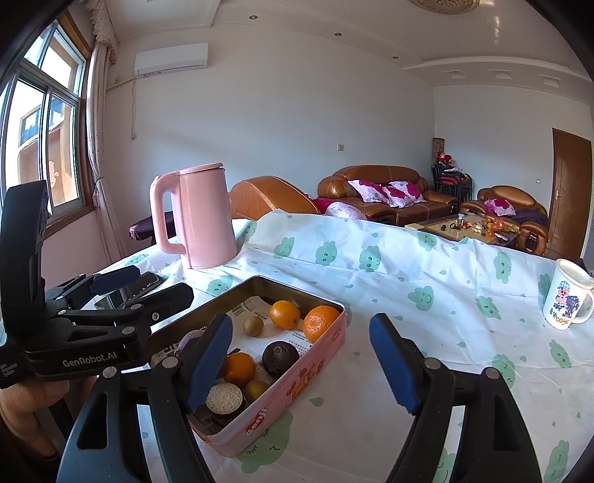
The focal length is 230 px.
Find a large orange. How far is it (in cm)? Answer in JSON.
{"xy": [320, 317], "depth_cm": 24.2}
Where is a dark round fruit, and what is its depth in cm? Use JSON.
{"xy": [279, 356], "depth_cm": 21.3}
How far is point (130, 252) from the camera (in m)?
1.868
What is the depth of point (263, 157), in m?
2.399
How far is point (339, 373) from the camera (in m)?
0.215
